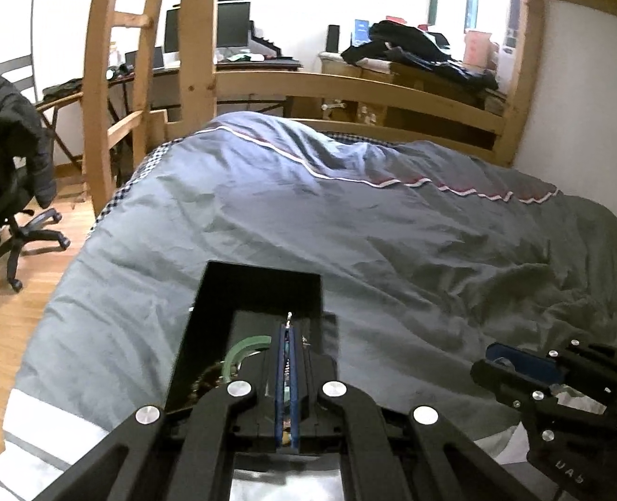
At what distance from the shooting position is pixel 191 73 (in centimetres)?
62.1

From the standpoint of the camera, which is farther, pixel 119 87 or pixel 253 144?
pixel 119 87

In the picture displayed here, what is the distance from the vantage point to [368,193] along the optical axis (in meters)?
0.521

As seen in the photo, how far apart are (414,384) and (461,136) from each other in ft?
3.233

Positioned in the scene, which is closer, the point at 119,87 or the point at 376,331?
the point at 376,331

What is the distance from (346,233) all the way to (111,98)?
1.966 metres

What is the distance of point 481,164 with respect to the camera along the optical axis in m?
0.671

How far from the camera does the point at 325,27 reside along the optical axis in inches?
58.87

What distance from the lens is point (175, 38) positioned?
1280 mm

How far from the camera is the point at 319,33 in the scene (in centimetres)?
152.1

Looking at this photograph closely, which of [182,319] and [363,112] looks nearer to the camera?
[182,319]

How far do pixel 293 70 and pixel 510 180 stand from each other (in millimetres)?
1193

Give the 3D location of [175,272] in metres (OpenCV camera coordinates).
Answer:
(-0.152, 0.025, 0.307)

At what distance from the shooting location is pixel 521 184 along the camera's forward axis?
2.077 feet

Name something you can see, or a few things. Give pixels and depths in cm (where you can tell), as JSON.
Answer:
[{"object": "green bangle", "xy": [243, 345]}, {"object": "grey duvet", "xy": [384, 244], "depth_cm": 39.8}, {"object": "black open jewelry box", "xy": [215, 328], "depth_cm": 28.4}]

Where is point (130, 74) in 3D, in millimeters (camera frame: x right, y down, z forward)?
(-962, -1005, 1164)

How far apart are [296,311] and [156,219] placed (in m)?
0.210

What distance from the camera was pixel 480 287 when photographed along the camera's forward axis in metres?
0.356
